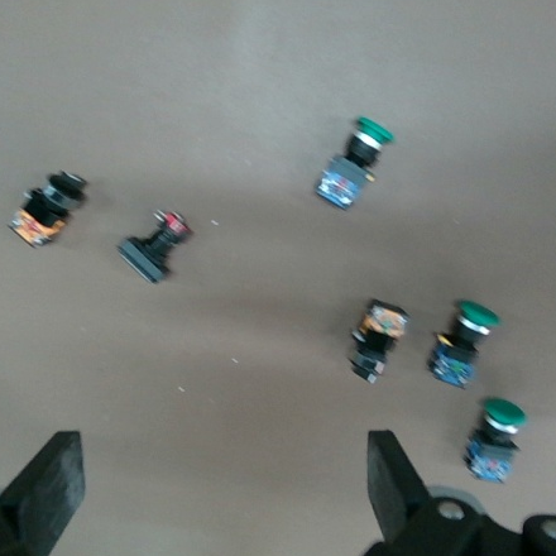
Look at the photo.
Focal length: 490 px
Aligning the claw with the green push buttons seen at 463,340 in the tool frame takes 21 centimetres to the right and 4 centimetres down.
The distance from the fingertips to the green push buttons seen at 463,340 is 37 centimetres.
